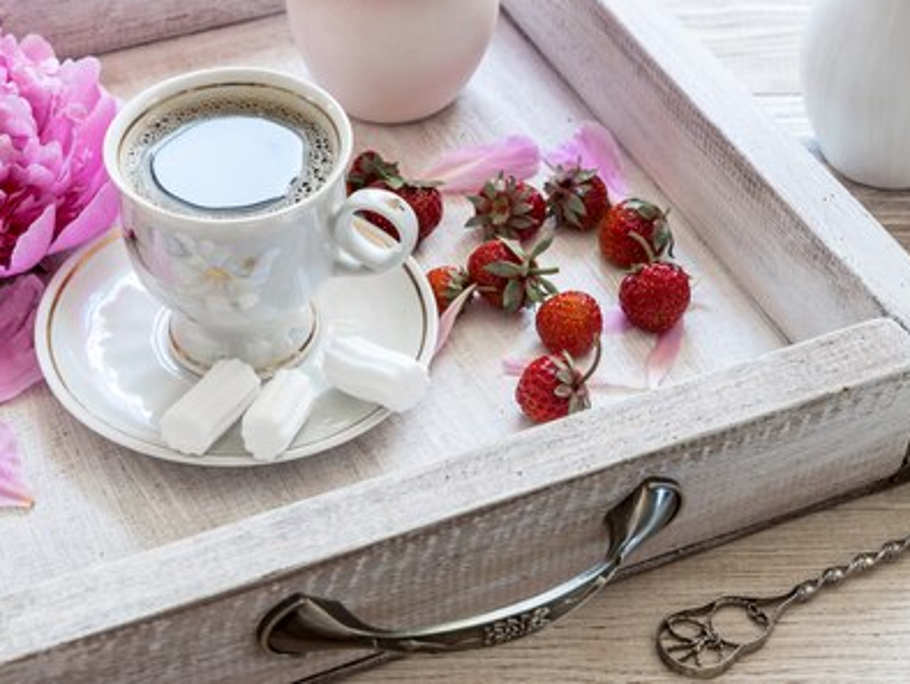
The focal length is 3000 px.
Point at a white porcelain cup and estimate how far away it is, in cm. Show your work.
Pixel: (252, 250)
Edge pixels: (234, 68), (266, 373)
Span in pixels = √((266 − 234)² + (373 − 68)²) = 307 px
True span ≈ 9.7 cm
Depth = focal length × true span ÷ span in pixels = 3000 × 9.7 ÷ 307 = 94.8 cm
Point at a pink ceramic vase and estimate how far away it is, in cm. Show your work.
Pixel: (391, 26)
Edge pixels: (287, 8), (488, 42)
Span in pixels = √((488 − 287)² + (42 − 8)²) = 204 px
True span ≈ 7.3 cm
Depth = focal length × true span ÷ span in pixels = 3000 × 7.3 ÷ 204 = 107.4 cm
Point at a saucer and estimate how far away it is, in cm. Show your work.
Pixel: (144, 373)
Edge pixels: (38, 354), (430, 354)
Span in pixels = 430 − 38 = 392 px
True span ≈ 12.9 cm
Depth = focal length × true span ÷ span in pixels = 3000 × 12.9 ÷ 392 = 98.7 cm
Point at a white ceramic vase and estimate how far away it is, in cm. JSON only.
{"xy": [906, 42], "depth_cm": 103.7}
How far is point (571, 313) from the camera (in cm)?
98.3
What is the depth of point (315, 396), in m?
0.960
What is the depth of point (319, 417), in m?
0.954
